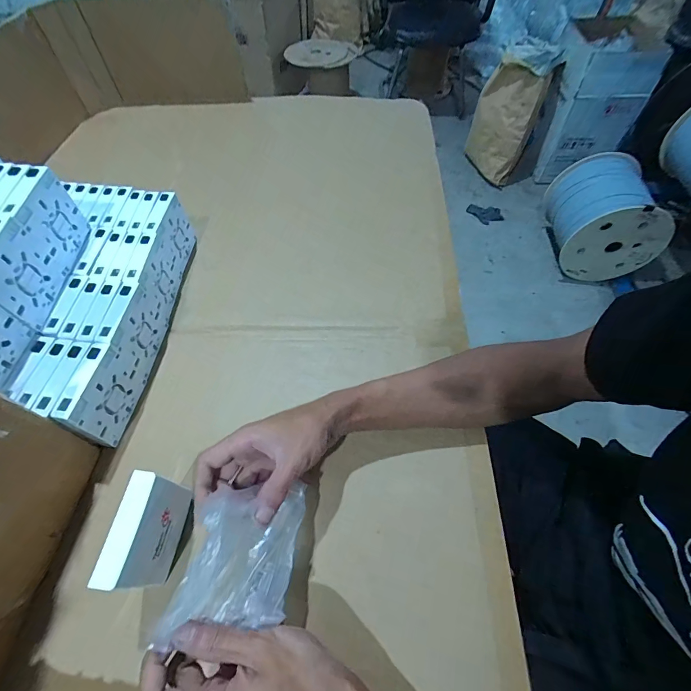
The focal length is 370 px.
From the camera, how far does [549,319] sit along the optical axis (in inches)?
55.24

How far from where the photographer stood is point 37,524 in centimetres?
34.5

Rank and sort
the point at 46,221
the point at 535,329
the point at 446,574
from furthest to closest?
the point at 535,329
the point at 46,221
the point at 446,574

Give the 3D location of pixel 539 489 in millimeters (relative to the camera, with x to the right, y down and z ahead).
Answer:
(241, 179, 459)

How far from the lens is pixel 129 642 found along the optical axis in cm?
32.9

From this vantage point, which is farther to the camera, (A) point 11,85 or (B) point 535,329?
(B) point 535,329

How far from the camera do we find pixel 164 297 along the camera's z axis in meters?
0.504

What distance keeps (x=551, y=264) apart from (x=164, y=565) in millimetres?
1593

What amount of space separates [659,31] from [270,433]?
2413 mm

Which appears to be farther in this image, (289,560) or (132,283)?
(132,283)

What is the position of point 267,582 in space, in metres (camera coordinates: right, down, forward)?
(-0.062, 0.190, 0.296)

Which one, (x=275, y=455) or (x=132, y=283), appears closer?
(x=275, y=455)

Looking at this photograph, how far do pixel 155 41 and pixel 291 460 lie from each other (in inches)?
37.21

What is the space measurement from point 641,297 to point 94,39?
3.499 feet

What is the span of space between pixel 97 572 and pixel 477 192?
190.5cm

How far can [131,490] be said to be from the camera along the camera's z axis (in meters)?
0.313

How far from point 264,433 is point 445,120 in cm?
237.2

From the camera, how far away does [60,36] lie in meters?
0.708

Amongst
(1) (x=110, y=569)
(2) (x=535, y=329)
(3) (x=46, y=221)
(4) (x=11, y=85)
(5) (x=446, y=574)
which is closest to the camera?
(1) (x=110, y=569)

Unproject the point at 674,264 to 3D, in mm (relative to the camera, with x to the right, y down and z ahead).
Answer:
(1273, -311, 1425)

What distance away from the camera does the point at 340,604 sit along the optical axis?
33.7 cm

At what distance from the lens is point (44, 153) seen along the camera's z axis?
81.3 cm

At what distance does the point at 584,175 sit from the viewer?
136.4cm
